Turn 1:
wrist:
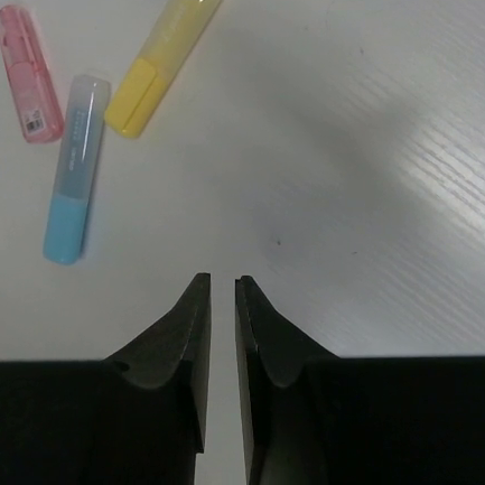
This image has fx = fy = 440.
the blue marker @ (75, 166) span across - 2.4 cm
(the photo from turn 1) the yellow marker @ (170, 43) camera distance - 23.5 cm
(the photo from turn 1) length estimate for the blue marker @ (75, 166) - 11.7 cm
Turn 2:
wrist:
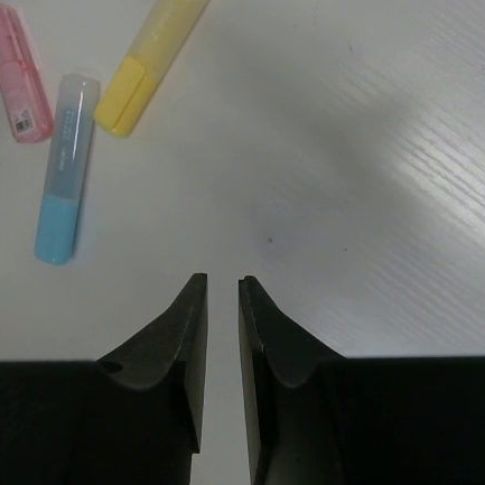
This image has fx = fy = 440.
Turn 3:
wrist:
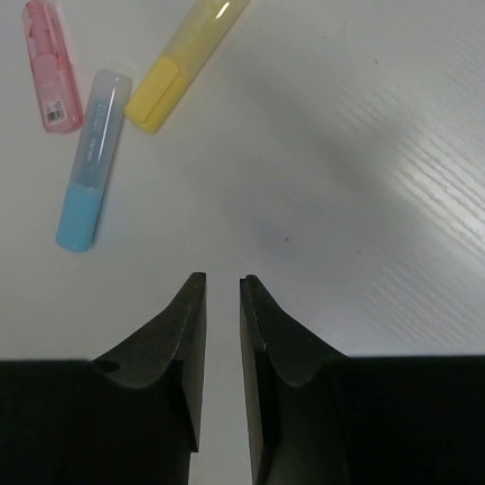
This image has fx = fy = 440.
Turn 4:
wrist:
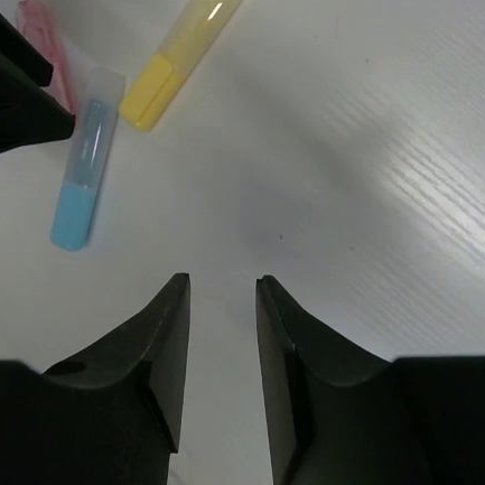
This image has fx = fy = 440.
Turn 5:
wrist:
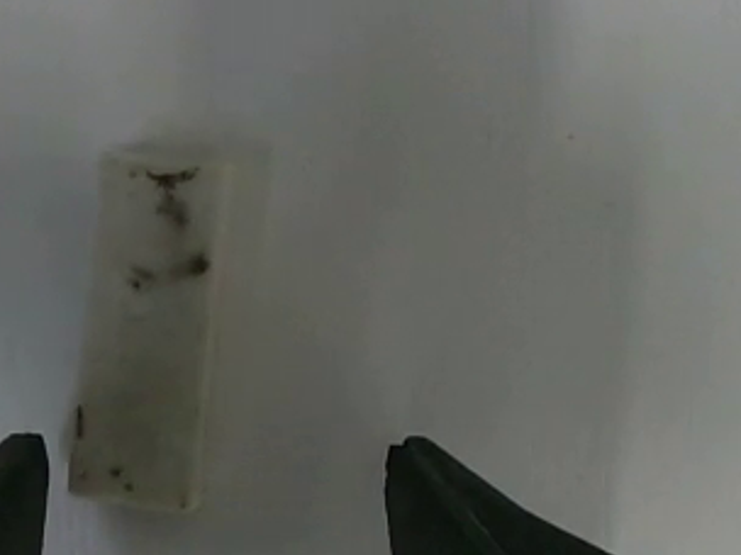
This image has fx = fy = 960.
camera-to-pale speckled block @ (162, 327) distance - 14.6 cm
